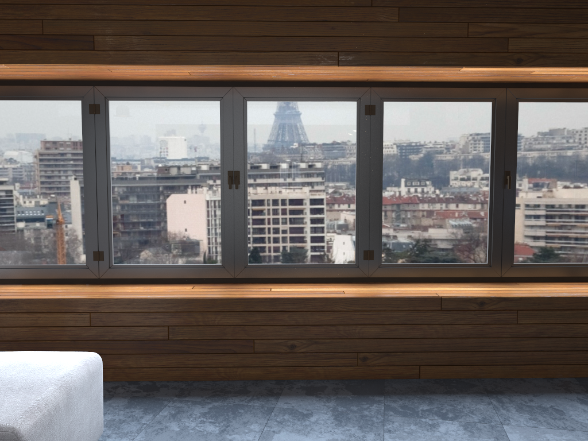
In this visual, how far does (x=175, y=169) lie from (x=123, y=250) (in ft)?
2.27

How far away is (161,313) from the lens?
3.18m

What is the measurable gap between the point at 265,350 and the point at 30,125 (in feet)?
7.37

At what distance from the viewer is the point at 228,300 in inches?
125

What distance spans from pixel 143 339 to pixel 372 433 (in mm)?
1519

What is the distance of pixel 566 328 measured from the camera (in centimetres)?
325

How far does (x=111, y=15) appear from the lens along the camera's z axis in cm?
305

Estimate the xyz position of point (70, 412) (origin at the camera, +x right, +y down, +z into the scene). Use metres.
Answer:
(-0.91, 0.78, 2.06)

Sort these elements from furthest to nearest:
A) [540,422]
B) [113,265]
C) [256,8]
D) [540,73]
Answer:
[113,265], [540,73], [256,8], [540,422]

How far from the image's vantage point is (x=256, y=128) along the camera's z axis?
3.58 m

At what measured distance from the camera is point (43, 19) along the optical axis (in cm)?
305

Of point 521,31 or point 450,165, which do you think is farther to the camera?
point 450,165

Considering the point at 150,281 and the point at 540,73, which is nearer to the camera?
the point at 540,73

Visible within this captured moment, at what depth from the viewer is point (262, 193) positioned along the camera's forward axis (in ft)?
11.9

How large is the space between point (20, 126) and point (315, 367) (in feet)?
8.54

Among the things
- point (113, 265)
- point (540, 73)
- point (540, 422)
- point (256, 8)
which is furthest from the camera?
point (113, 265)

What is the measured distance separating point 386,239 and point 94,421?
86.7 inches

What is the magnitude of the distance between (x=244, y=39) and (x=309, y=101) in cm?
69

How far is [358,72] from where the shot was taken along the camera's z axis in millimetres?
3270

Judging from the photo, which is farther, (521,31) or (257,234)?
(257,234)

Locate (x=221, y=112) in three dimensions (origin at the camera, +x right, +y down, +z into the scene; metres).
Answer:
(-0.51, -0.75, 3.56)

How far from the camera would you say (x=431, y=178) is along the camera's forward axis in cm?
363

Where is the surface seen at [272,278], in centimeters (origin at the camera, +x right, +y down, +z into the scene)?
(-15, 42, 365)
